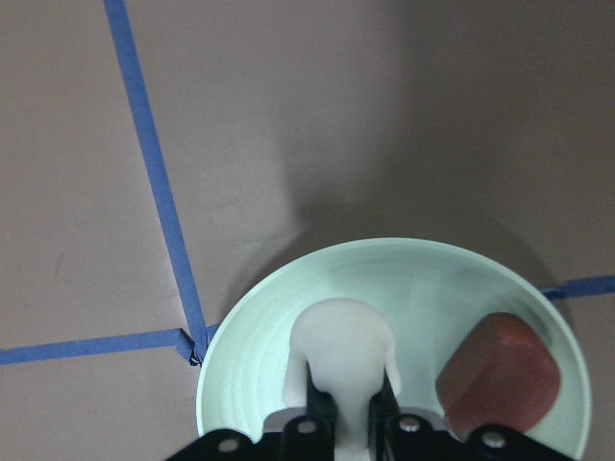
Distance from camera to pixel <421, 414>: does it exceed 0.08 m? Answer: yes
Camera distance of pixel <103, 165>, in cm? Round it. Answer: 23 cm
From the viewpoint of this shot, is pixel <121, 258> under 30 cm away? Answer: yes
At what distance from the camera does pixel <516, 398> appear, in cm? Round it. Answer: 20 cm
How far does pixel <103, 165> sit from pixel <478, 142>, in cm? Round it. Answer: 19 cm
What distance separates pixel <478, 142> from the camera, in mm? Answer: 214 mm
